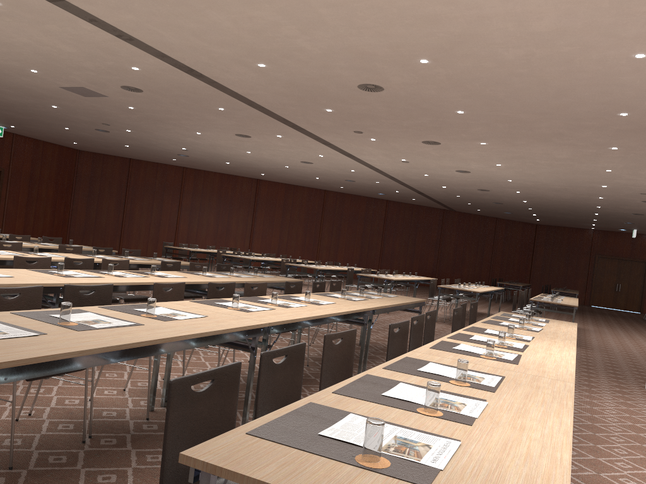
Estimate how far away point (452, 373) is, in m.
2.99
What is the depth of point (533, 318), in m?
7.11
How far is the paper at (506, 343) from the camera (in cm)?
448.2
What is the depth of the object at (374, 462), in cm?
159.7
